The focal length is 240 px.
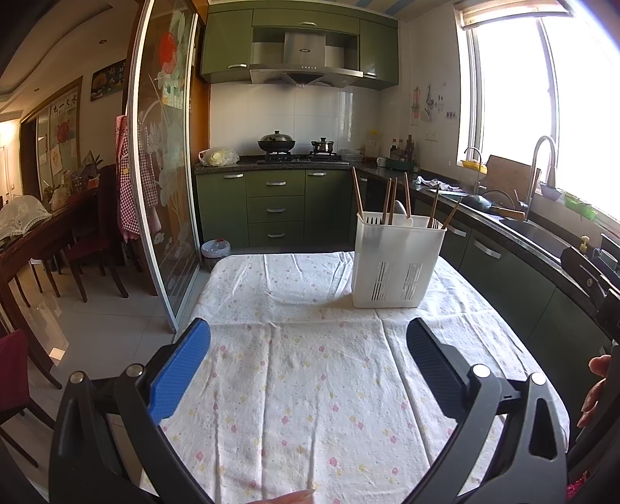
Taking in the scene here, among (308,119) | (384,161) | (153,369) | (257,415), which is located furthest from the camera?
(308,119)

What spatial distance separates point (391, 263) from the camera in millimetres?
363

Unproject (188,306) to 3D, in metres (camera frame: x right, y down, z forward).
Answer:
(-0.801, 0.349, 1.442)

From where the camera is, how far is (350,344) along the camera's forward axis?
1.102ft

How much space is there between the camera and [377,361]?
30.3 centimetres

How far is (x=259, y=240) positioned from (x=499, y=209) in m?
1.785

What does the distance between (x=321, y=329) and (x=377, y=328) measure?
9.0 centimetres

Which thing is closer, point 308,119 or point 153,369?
point 153,369

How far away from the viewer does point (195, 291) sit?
159.6cm

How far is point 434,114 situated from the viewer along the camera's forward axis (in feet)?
4.772

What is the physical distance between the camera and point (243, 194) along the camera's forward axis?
181.5cm

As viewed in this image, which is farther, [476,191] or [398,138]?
[398,138]

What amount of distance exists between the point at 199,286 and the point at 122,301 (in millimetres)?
666

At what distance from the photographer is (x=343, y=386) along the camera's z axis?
26.9 centimetres

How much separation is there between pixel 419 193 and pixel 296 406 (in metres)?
1.084

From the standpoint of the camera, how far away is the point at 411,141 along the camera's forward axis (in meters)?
1.758

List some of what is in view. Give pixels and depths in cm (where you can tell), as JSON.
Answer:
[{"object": "glass sliding door", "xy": [167, 175]}, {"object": "white spoon", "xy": [408, 222]}, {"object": "cloth-covered table", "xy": [310, 388], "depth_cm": 26.8}, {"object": "white slotted utensil holder", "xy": [395, 268], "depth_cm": 36.7}]

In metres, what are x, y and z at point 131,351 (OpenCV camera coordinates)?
(-1.034, 0.569, 1.034)
